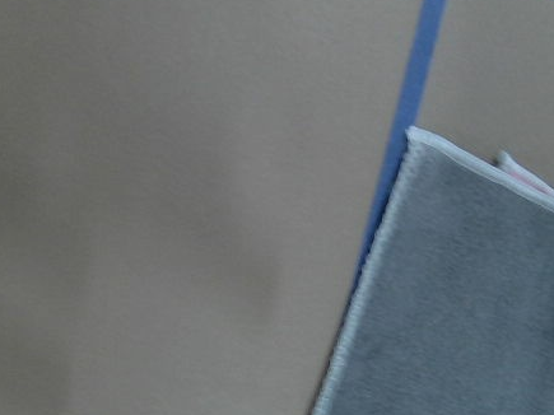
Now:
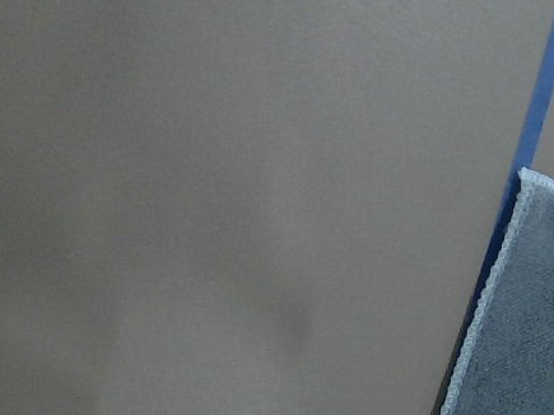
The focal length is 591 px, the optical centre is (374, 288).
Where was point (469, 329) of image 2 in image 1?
[354, 296]
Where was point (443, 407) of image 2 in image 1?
[327, 379]
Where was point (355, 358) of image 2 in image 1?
[224, 327]
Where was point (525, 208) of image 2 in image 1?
[413, 169]
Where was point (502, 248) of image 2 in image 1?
[387, 212]
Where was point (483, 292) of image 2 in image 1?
[368, 257]
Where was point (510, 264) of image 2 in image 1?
[400, 229]
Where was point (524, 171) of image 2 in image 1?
[412, 129]
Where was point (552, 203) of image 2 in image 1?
[446, 165]
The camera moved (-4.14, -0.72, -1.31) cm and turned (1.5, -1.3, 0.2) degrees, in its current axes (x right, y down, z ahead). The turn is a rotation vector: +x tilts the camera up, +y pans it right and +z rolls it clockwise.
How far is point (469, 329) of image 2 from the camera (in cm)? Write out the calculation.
Match in image 1: (354, 296)
Lens distortion: small
With the camera's turn undone = (354, 296) rotated by (-1.5, 1.3, -0.2) degrees = (367, 312)
Shift in x = 367 - 469 = -102 px
Pixels from centre = 367 - 374 = -7 px
Depth = (focal length · move right - pixels from centre · move ahead) / shift = (591 · (-4.14) - (-7) · (-1.31)) / (-102) = (-2446.74 - 9.17) / (-102) = -2455.91 / (-102) = 24.1 cm
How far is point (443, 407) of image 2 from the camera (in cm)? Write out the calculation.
Match in image 1: (327, 379)
Lens distortion: small
With the camera's turn undone = (327, 379) rotated by (-1.5, 1.3, -0.2) degrees = (341, 395)
Shift in x = 341 - 443 = -102 px
Pixels from centre = 341 - 374 = -33 px
Depth = (focal length · move right - pixels from centre · move ahead) / shift = (591 · (-4.14) - (-33) · (-1.31)) / (-102) = (-2446.74 - 43.23) / (-102) = -2489.97 / (-102) = 24.4 cm
